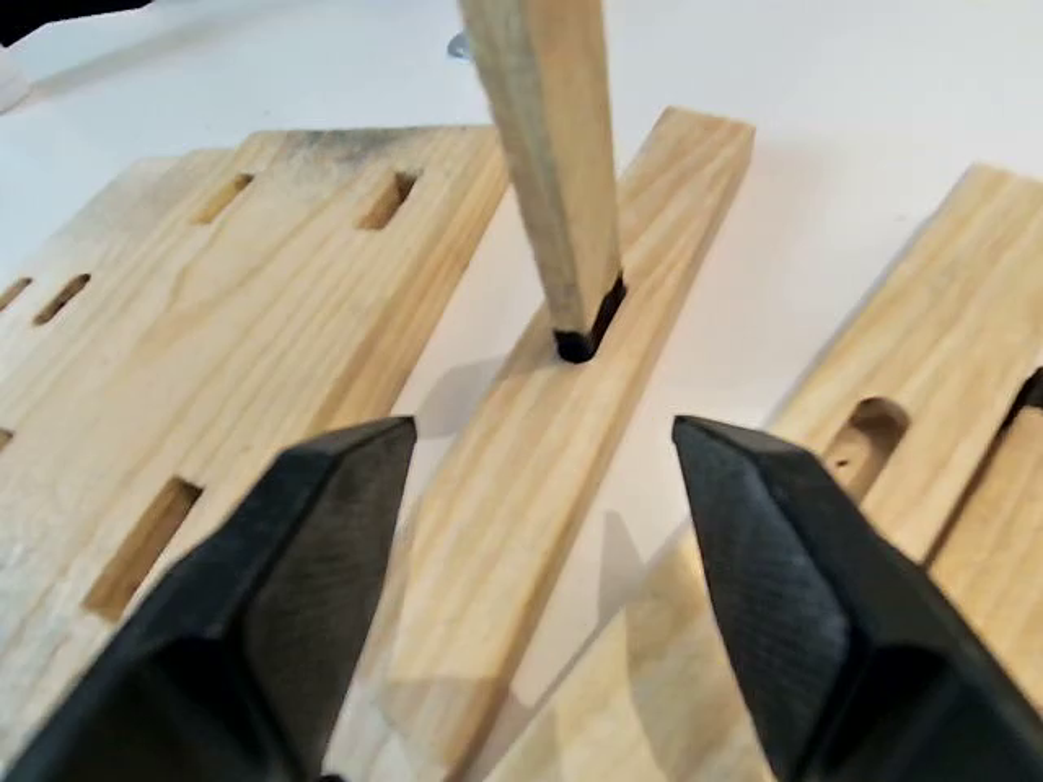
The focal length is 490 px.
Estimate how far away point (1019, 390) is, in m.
0.107
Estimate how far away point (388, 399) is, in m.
0.153
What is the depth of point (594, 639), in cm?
10.7
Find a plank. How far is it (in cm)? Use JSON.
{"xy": [479, 553], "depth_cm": 11.1}
